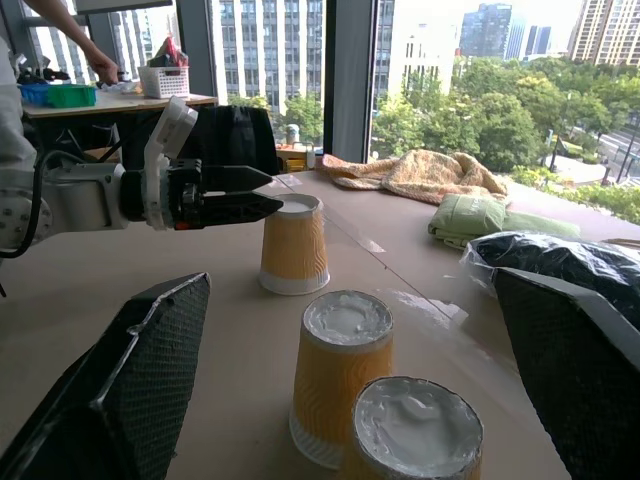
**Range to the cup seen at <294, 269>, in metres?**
Around 0.388 metres.

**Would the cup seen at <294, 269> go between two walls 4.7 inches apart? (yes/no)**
yes

